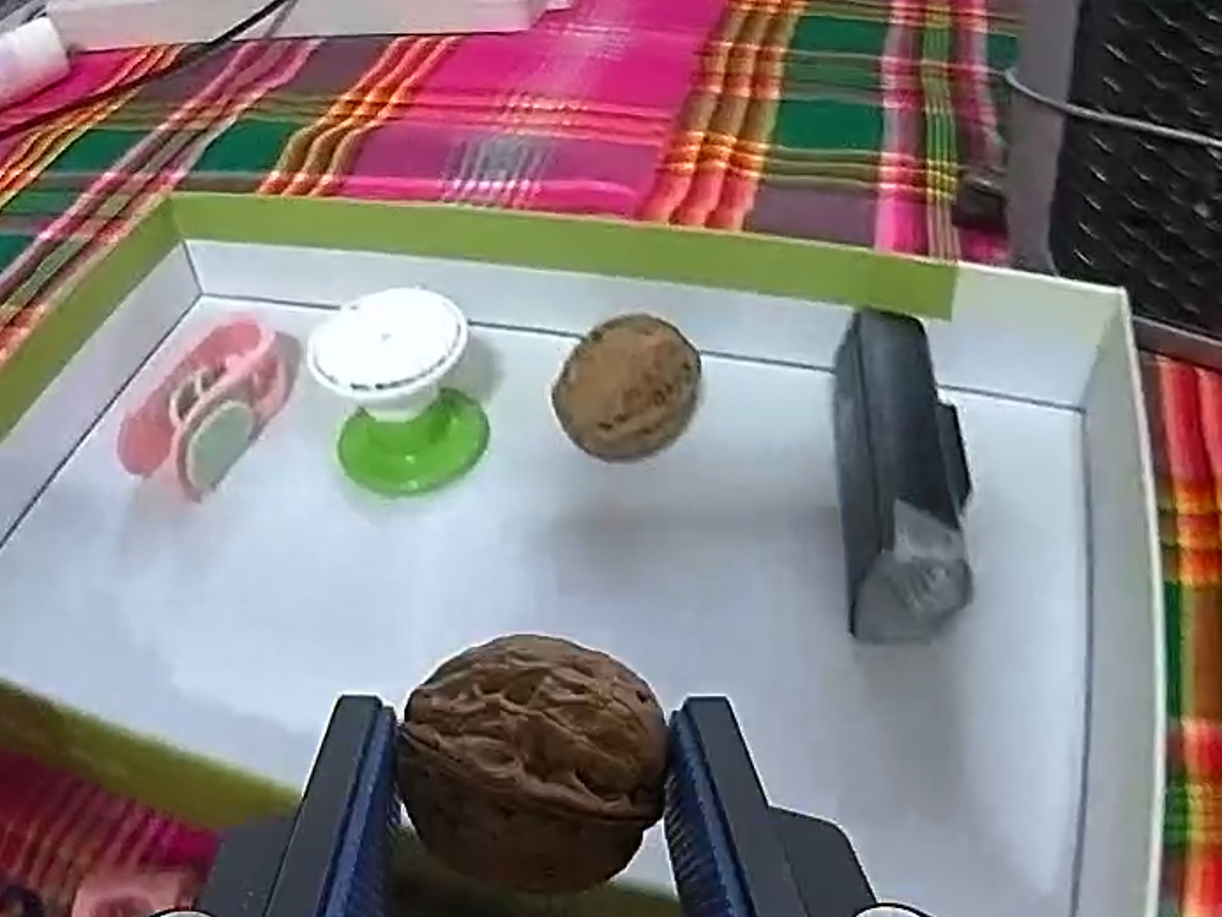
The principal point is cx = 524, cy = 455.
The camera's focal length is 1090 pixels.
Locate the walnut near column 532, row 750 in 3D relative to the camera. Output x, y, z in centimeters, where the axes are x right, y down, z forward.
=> (0.1, 3.0, 10.8)
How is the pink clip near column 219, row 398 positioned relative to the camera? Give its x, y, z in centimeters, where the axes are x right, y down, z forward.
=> (-6.9, -1.3, 24.2)
